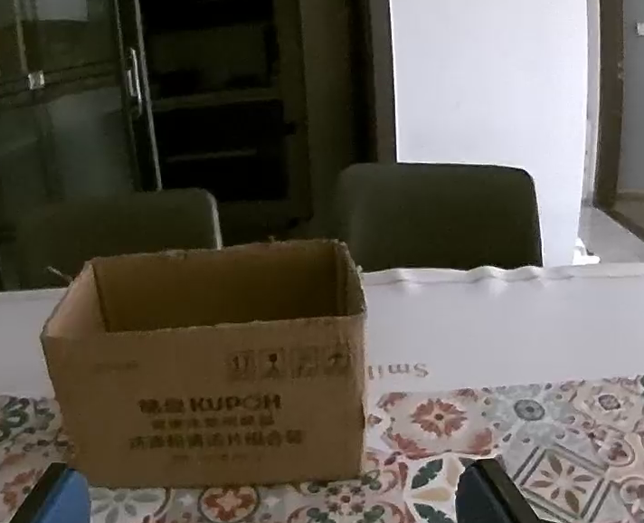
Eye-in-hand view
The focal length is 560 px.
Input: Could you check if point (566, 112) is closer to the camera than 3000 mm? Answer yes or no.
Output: Yes.
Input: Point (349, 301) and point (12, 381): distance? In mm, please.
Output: 413 mm.
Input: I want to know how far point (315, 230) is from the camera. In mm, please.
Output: 1893 mm.
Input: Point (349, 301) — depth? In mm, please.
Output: 439 mm.
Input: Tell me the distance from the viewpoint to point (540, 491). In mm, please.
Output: 395 mm.
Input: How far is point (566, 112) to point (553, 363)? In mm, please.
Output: 1210 mm.
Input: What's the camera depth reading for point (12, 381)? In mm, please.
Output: 565 mm.
